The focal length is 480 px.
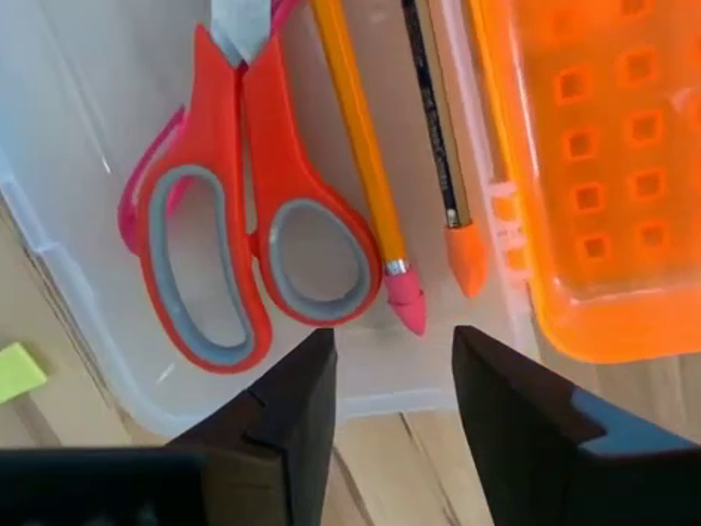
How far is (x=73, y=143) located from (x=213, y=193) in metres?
0.051

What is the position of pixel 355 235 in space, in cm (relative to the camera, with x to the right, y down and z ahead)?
(0.2, -0.8, 14.4)

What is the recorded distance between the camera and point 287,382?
7.6cm

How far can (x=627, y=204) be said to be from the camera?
14.5cm

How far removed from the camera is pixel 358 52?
0.138m

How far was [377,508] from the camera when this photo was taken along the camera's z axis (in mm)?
212

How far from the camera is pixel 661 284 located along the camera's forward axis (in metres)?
0.152

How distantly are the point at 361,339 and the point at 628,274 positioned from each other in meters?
0.090

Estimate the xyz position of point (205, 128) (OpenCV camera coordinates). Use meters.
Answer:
(-0.040, -0.037, 0.132)

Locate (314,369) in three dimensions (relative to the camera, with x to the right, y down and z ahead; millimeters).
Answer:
(-6, 18, 81)

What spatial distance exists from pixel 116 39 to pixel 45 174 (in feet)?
0.185

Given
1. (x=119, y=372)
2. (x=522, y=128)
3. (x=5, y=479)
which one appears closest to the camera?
(x=5, y=479)

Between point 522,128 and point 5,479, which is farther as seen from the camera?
point 522,128

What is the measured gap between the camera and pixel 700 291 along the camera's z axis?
5.89 inches

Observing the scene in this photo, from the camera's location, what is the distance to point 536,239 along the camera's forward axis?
0.152m

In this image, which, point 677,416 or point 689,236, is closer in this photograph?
point 689,236

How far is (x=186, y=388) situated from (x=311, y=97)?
0.129 meters

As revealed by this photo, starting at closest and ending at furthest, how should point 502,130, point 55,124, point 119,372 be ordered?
point 502,130
point 55,124
point 119,372

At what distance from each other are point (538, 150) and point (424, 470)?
0.443 ft

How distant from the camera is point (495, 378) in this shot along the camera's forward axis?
0.081 meters

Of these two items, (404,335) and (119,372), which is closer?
(404,335)

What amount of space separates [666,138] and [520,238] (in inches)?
2.27

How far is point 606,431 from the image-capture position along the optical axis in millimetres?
61
